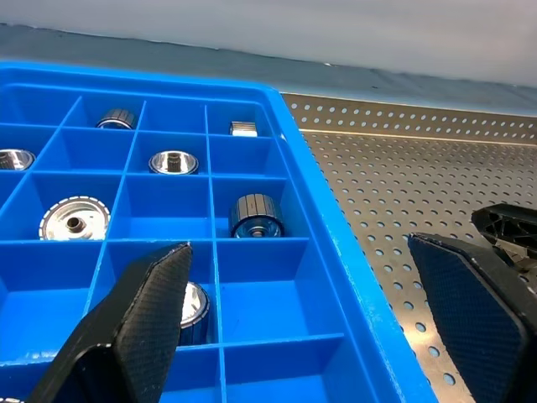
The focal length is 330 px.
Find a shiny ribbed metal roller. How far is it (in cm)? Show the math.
Pixel: (256, 217)
Endpoints: (230, 215), (281, 215)
Span in pixels = 281 - 230 = 51 px
Physical span ≈ 3.0 cm
Distance from the camera = focal length * physical span / span in pixels = 330 * 3.0 / 51 = 19.4 cm
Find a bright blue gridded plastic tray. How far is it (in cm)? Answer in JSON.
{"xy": [304, 329], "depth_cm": 17.4}
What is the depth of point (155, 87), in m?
0.278
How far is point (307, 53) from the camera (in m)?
0.568
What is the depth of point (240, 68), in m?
0.498
